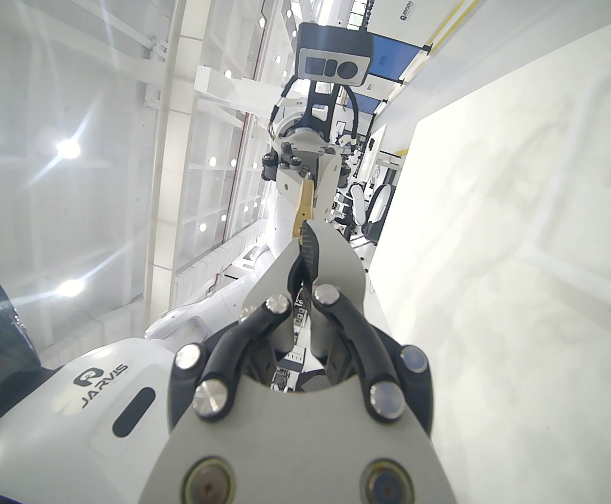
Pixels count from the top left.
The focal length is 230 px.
The gold lock @ (303,208) appears at a camera distance of 0.15 metres.
The range offset of point (54,320) beyond point (327,400) is 2.68 metres.
The range from the camera to point (216,140) is 4.40 metres.
